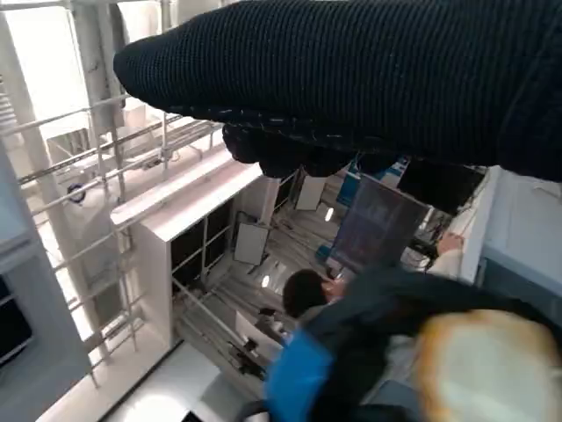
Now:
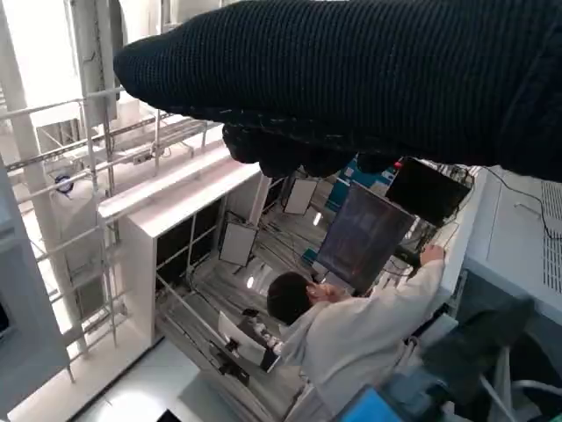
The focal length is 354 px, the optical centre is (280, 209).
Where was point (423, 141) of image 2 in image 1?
on the gripper
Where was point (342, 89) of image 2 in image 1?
on the gripper
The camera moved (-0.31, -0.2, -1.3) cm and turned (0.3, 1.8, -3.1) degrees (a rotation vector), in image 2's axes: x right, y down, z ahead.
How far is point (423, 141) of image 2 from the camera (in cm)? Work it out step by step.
Match in image 1: it moves with the camera, so can't triangulate
Depth by eye: about 6.1 cm
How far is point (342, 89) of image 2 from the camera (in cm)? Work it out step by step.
Match in image 1: it moves with the camera, so can't triangulate
Depth by eye: about 6.3 cm
